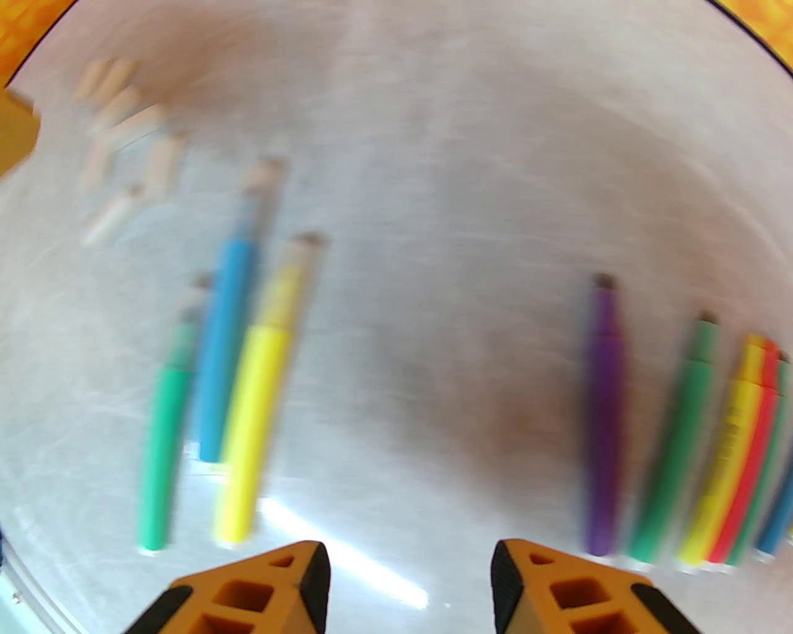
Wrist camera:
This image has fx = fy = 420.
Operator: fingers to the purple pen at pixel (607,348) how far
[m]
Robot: The fingertips are 0.115 meters from the purple pen at pixel (607,348).
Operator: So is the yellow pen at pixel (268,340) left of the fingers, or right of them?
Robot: Should be left.
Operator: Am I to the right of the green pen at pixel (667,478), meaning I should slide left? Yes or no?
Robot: No.
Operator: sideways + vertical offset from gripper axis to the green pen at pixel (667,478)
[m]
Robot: To center the green pen at pixel (667,478) on the tool axis, the gripper moves 0.115 meters right and 0.036 meters down.
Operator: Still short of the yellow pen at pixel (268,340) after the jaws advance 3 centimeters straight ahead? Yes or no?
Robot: Yes.
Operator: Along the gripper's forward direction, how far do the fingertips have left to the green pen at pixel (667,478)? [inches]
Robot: That'd be 1.7 inches.
